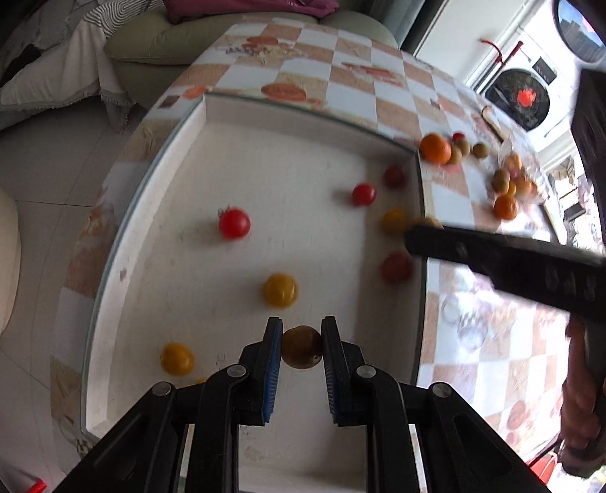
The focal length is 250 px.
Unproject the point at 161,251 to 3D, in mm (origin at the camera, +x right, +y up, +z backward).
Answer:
(-103, -2, -159)

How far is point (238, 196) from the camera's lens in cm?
18.6

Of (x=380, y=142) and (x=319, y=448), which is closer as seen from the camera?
(x=319, y=448)

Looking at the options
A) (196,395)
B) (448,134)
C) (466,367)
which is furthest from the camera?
(448,134)

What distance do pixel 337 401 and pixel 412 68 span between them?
0.525m

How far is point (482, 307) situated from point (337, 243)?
174 mm

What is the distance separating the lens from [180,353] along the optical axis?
0.123m

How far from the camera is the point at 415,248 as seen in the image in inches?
4.88

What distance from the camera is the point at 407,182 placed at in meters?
0.208

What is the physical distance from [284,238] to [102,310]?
13.8 cm

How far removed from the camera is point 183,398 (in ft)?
0.210

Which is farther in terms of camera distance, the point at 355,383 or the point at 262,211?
the point at 262,211

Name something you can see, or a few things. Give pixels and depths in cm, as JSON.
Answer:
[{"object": "yellow tomato", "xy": [177, 358], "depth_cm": 12.0}, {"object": "white tray", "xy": [284, 119], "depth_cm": 20.5}, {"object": "small brown fruit", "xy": [302, 346], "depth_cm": 10.7}, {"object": "red tomato", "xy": [234, 223], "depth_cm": 15.7}]

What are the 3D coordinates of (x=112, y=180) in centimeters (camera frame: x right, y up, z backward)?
(-17.5, 6.4, -17.3)

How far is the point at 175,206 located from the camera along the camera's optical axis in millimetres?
173

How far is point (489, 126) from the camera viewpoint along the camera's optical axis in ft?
1.171

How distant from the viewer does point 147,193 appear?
0.149 m

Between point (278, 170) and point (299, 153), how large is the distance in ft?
0.096
